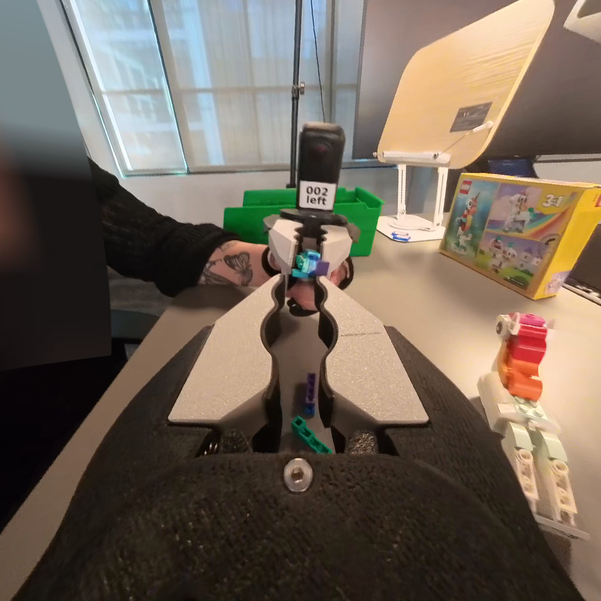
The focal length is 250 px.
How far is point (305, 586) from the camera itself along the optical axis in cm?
3.8

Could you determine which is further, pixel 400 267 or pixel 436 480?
pixel 400 267

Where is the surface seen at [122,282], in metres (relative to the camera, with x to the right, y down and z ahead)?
(-1.560, -0.155, 2.207)

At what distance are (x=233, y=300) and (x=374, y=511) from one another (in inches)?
13.58

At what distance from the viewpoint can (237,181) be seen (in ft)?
8.94

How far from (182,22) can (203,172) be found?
44.79 inches

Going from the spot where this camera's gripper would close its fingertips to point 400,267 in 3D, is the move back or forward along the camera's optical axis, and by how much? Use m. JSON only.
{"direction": "forward", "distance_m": 0.297}

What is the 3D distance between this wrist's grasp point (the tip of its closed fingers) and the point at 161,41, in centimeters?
327.5

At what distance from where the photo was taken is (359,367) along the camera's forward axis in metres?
0.08

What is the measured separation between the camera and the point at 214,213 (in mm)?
2881

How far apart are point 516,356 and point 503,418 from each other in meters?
0.04

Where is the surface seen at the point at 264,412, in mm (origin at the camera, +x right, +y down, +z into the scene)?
(-10, 32, 72)

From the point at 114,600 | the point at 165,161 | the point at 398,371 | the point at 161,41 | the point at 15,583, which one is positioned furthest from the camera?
the point at 165,161

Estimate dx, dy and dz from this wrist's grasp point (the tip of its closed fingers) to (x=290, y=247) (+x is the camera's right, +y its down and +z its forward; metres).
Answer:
(-0.007, -0.023, 0.017)

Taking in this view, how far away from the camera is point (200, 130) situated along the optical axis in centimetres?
254.5

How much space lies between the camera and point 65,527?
0.05 m

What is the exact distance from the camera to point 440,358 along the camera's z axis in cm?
25.7

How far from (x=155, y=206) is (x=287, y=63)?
1.94 m

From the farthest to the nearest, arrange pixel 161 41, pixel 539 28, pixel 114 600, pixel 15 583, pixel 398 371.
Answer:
pixel 161 41, pixel 539 28, pixel 15 583, pixel 398 371, pixel 114 600

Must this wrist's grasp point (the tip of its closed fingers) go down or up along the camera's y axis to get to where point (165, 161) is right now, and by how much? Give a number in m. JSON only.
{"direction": "up", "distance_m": 1.469}

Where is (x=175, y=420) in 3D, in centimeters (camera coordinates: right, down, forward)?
(-3.2, 3.1, 6.4)

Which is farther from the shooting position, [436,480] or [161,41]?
[161,41]

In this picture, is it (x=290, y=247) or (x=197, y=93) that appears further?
(x=197, y=93)

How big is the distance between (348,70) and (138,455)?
3.20 m

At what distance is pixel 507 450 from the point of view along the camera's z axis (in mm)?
161

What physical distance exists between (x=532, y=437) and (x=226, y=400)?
20.6cm

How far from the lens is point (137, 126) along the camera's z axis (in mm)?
2522
